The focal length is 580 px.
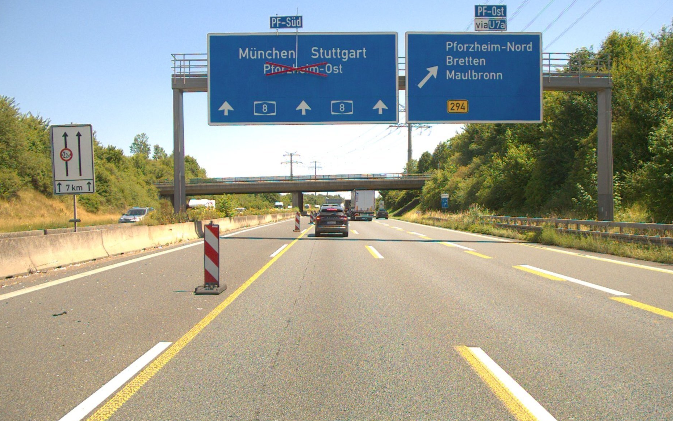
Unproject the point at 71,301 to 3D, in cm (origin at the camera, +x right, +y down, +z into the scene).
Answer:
(-432, 141, 962)

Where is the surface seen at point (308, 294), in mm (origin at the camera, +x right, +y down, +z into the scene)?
(-505, 1420, 10401)

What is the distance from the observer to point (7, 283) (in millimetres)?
11839

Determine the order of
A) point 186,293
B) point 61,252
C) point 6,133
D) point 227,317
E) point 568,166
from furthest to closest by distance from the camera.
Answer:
1. point 6,133
2. point 568,166
3. point 61,252
4. point 186,293
5. point 227,317

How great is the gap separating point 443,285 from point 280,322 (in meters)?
4.82

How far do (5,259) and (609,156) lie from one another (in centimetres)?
3356

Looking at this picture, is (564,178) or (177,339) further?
(564,178)

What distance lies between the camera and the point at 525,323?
26.3ft

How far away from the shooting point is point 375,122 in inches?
1123

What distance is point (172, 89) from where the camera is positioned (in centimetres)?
2867

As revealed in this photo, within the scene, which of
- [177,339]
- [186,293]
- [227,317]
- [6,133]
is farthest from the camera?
[6,133]

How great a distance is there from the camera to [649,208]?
26.1 metres

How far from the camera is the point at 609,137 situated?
3595cm

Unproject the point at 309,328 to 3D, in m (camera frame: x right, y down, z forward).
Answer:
(-0.35, 1.44, 7.50)

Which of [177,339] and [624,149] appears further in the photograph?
[624,149]

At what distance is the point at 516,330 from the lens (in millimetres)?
7519

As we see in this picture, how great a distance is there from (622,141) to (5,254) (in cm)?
3507

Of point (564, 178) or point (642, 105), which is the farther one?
point (564, 178)

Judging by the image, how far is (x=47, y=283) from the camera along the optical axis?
11785 mm

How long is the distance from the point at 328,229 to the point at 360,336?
23.7 meters

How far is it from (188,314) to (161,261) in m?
8.37

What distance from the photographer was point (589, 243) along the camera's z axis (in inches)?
942

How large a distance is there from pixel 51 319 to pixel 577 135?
3880cm
